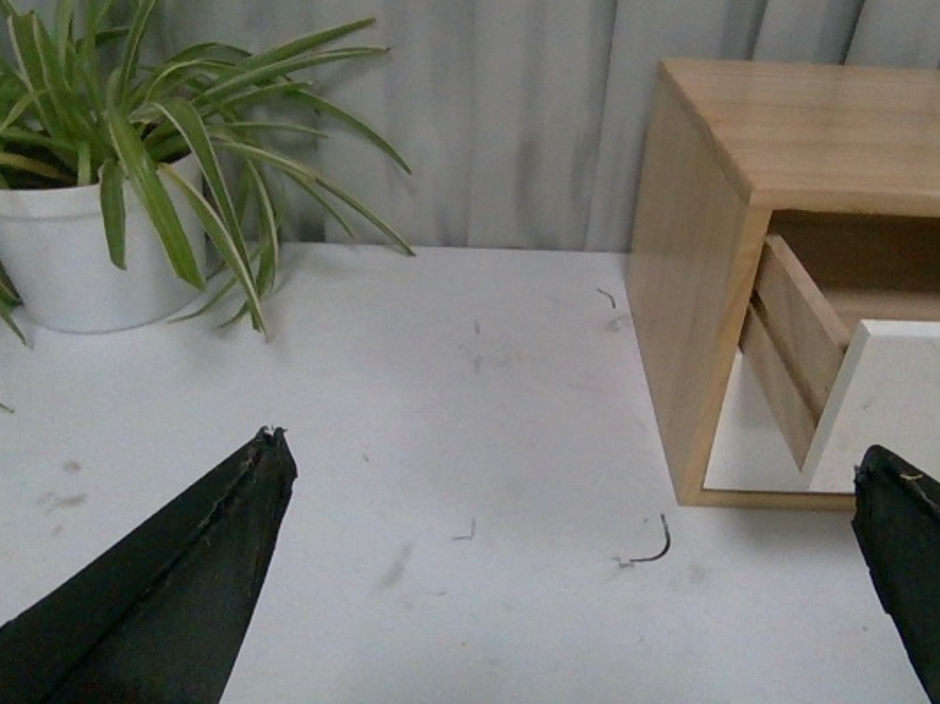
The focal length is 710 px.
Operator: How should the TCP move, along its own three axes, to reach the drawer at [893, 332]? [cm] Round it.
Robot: 12 cm to the right, 6 cm down and 12 cm forward
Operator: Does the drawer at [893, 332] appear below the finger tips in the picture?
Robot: no
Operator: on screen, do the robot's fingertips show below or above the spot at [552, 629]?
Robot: above
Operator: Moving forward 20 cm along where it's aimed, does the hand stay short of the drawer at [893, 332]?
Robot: no
